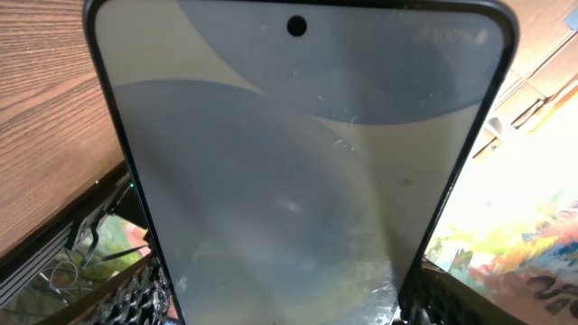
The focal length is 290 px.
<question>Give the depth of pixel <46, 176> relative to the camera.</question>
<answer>By my estimate, pixel <46, 176> is 0.283 metres from the camera.</answer>
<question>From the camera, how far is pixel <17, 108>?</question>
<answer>Pixel <17, 108> appears at a camera distance of 0.199 metres.</answer>
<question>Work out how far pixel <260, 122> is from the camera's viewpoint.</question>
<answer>Along the camera's viewing axis, pixel <260, 122> is 0.062 metres out.</answer>
